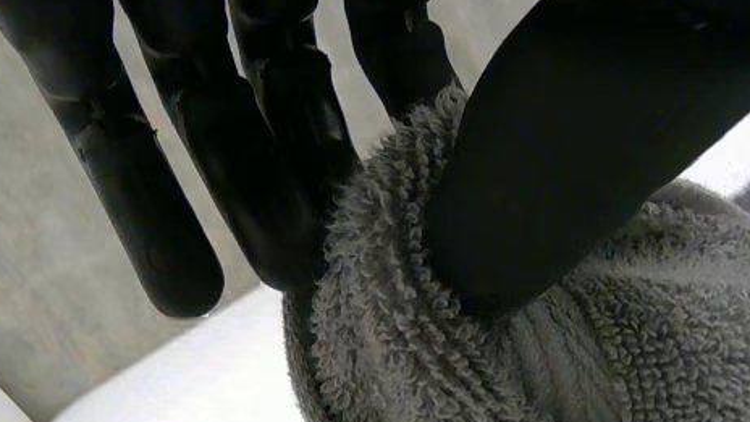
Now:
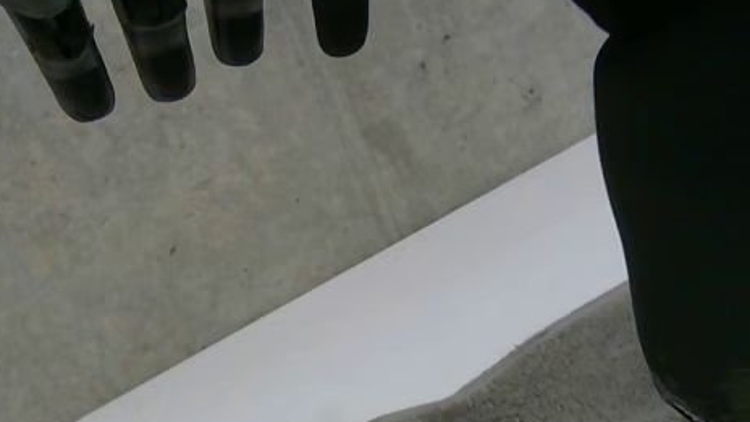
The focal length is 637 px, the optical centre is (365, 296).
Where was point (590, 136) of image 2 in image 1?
hidden
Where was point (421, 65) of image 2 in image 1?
out of view
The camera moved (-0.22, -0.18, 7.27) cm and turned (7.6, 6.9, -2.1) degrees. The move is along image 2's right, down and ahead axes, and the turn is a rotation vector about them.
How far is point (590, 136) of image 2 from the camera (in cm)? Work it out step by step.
Same point in image 1: hidden, so can't triangulate
Depth by eye ≈ 74.3 cm
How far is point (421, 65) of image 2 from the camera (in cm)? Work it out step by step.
Same point in image 1: out of view, so can't triangulate
Depth by eye ≈ 65.1 cm
